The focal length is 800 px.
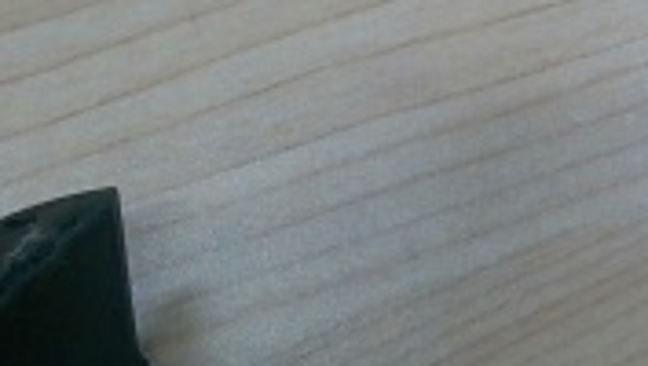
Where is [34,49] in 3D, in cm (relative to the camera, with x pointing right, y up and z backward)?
(-4.2, 2.0, -12.5)

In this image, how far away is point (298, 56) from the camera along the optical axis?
0.390 ft

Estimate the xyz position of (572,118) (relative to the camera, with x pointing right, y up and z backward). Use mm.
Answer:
(35, 9, -109)

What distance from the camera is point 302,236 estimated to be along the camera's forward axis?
0.350ft

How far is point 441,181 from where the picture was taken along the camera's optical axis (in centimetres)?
10.7

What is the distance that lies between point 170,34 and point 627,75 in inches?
2.67

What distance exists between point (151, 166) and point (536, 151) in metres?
0.053

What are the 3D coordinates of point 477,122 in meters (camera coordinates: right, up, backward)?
(0.022, 0.009, -0.110)

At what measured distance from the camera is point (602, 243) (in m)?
0.100

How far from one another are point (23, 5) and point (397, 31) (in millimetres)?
57

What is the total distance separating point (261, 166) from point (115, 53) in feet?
0.098

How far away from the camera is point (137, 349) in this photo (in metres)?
0.096

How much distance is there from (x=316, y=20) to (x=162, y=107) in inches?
1.02

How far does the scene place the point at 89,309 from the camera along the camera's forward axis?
0.263ft

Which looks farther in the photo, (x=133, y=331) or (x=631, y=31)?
(x=631, y=31)

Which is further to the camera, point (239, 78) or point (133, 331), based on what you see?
point (239, 78)

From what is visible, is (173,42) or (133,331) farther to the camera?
(173,42)

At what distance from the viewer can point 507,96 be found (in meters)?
0.112

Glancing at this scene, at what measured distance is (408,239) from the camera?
10.4cm

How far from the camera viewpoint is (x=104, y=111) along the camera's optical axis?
119 mm
